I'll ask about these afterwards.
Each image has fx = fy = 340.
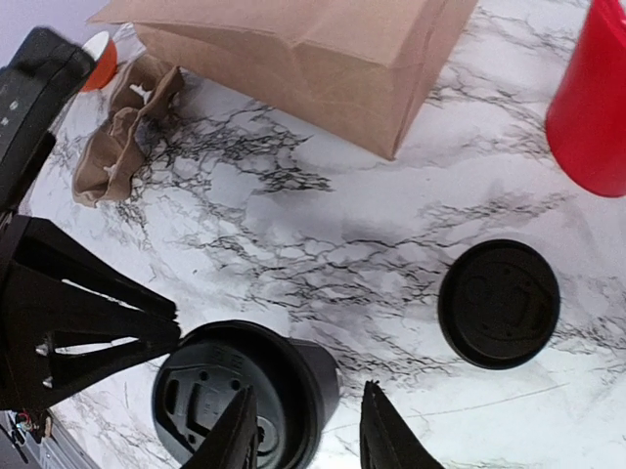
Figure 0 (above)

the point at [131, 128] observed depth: 32.8 centimetres.
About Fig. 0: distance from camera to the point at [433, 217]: 24.1 centimetres.
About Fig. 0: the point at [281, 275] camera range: 26.9 centimetres.
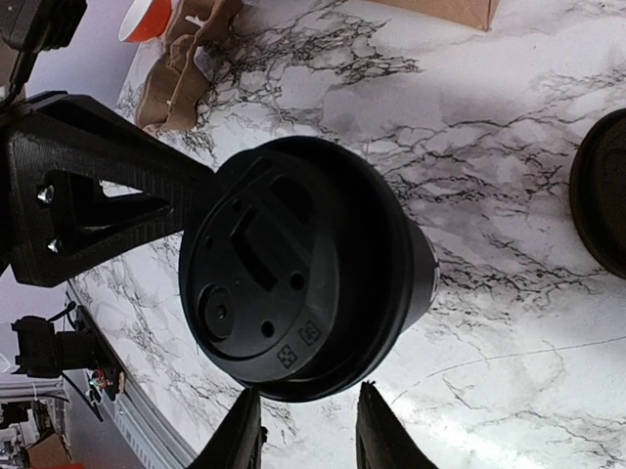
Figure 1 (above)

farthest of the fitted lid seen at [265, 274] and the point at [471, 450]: The point at [471, 450].
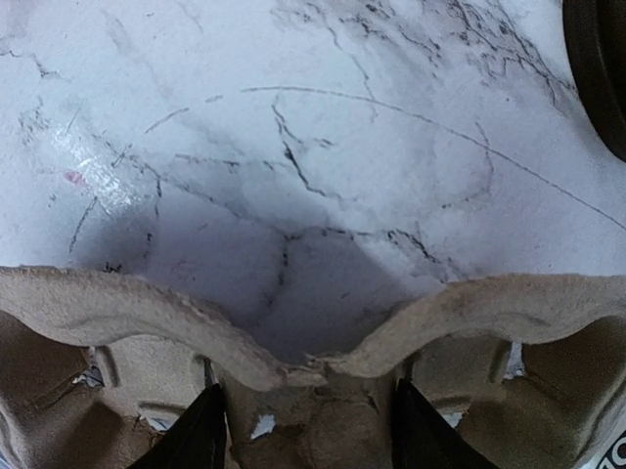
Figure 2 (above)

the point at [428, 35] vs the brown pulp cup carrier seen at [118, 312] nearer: The brown pulp cup carrier seen at [118, 312].
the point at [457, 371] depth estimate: 9.6 centimetres.
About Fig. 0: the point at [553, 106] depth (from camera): 20.5 centimetres.
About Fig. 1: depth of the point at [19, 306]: 53.0 centimetres.
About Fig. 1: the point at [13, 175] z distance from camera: 8.4 centimetres.
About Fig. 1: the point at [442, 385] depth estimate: 16.9 centimetres.
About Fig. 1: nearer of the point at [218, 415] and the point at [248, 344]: The point at [248, 344].
